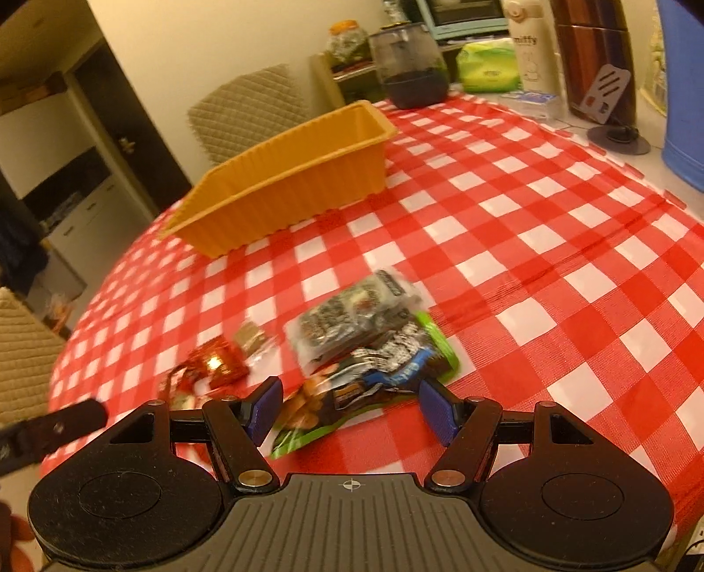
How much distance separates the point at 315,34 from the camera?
102.1 centimetres

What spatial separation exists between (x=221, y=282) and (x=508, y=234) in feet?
0.899

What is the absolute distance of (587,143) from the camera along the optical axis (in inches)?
10.40

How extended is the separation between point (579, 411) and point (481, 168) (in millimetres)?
256

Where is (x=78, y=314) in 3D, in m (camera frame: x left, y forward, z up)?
(1.841, 1.658, -0.069)

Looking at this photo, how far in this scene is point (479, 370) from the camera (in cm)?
16.5

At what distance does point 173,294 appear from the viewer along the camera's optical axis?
1.146 ft

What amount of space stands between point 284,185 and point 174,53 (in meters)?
1.345

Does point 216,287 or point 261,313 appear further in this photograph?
point 216,287

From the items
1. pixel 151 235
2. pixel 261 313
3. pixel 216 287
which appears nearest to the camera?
pixel 261 313

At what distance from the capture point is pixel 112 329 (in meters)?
0.364

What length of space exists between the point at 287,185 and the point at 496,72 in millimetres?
472

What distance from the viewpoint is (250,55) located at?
3.392ft

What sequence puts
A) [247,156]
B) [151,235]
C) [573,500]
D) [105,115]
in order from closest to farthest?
[573,500] → [247,156] → [151,235] → [105,115]

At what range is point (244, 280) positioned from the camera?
1.013 feet

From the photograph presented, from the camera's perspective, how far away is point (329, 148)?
0.436m

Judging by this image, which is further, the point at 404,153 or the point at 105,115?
the point at 105,115

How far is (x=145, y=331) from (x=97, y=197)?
276.1 centimetres

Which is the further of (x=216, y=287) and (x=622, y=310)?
(x=216, y=287)

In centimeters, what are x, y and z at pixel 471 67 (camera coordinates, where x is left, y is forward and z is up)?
(-22.5, 46.8, 44.4)

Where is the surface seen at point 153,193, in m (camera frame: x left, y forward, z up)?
(2.000, 2.754, 1.115)

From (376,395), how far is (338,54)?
1261 millimetres

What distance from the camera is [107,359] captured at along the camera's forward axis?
0.322 metres
